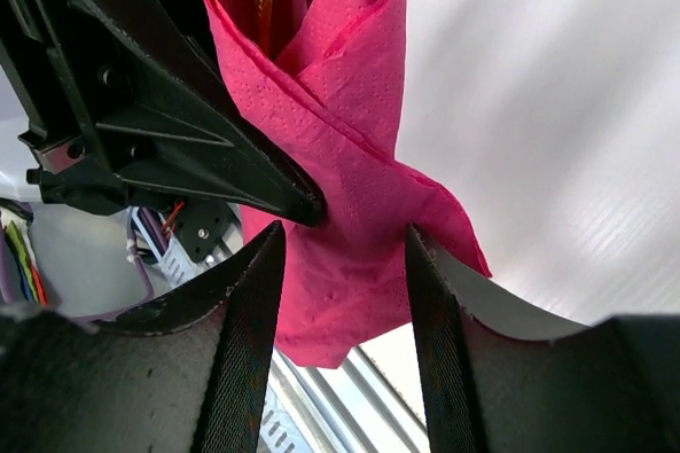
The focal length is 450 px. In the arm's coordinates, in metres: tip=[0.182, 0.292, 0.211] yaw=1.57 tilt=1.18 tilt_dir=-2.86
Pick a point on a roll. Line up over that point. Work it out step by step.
Roll: pixel (340, 189)
Spot straight below the gripper: (344, 231)
Error right in the image ≈ 0.011 m
Error up in the image ≈ 0.010 m
Image right, in the arm's axes = (cos(yaw), sin(yaw)) = (cos(1.57), sin(1.57)) = (0.001, 1.000)
Image up, in the arm's axes = (-sin(yaw), cos(yaw)) = (-1.000, 0.001)
Move = error right × image right + error up × image up = 0.011 × (0.001, 1.000) + 0.010 × (-1.000, 0.001) = (-0.010, 0.011) m
New position = tip + move = (0.182, 0.292) + (-0.010, 0.011) = (0.172, 0.303) m
Distance to move = √((-0.010)² + 0.011²) = 0.015 m
Lined up already (within 0.02 m)? 0.015 < 0.02, so yes
